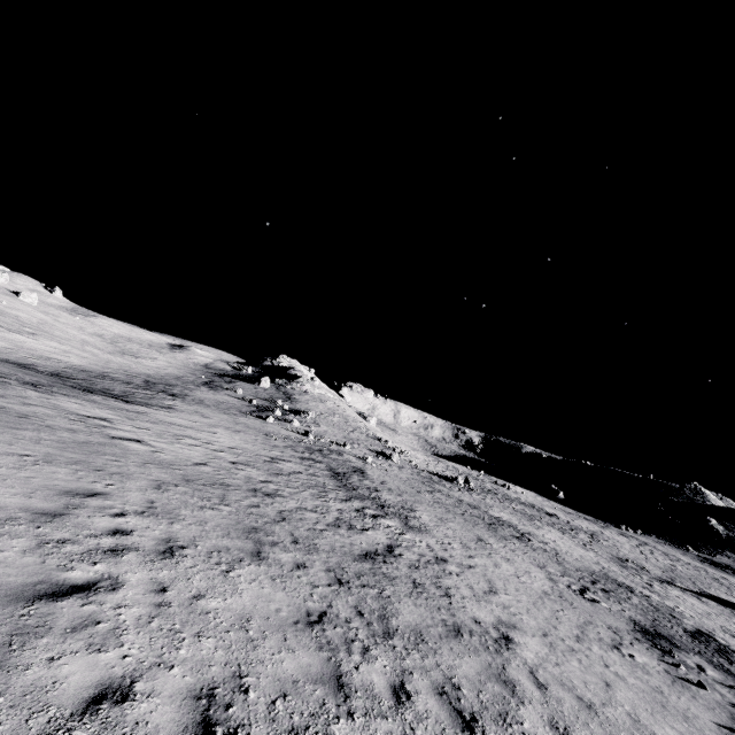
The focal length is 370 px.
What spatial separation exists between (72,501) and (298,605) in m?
5.16

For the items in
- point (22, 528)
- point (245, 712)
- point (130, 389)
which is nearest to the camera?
point (245, 712)

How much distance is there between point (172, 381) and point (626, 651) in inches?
2762

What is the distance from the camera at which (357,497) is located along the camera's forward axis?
2178 cm

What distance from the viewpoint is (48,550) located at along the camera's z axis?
570 cm

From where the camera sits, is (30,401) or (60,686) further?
(30,401)

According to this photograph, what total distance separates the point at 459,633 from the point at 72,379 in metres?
37.4

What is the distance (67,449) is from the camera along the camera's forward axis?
10820 mm

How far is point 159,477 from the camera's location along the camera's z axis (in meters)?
11.6

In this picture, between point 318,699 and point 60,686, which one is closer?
point 60,686

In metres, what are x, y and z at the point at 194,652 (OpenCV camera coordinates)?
(-2.25, 3.72, 4.79)

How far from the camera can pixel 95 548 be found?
629cm

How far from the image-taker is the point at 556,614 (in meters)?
13.5

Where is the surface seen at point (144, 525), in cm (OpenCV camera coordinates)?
(-481, 340, 791)

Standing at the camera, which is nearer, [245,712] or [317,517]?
[245,712]

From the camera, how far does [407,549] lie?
48.3 feet

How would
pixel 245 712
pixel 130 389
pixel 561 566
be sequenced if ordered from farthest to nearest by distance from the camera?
pixel 130 389 → pixel 561 566 → pixel 245 712

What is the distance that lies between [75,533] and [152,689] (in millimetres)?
3820

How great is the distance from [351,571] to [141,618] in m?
6.26

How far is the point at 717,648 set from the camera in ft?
54.7

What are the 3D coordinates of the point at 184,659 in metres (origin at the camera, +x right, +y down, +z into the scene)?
(-2.29, 3.66, 4.60)

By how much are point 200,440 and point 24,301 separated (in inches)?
3302

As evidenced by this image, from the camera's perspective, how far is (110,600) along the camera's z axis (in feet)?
17.0
